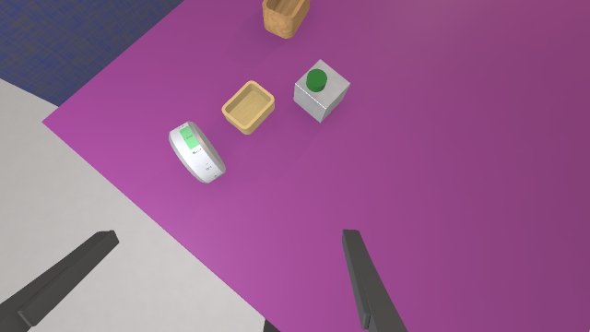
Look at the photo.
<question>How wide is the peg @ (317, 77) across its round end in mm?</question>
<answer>30</answer>
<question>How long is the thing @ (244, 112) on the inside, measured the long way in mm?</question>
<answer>64</answer>
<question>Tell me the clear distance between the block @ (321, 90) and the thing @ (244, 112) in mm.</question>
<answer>34</answer>
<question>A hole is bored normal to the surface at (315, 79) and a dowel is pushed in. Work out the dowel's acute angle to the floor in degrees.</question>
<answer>89</answer>
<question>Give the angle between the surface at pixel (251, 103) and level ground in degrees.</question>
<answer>0</answer>
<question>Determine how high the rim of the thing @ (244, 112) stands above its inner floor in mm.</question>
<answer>20</answer>
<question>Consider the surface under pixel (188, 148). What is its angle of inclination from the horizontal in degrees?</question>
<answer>10</answer>
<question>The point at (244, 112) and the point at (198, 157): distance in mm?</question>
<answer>129</answer>
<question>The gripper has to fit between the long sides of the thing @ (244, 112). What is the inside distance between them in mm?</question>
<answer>45</answer>
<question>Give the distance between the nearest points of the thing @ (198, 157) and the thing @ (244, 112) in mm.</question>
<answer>43</answer>
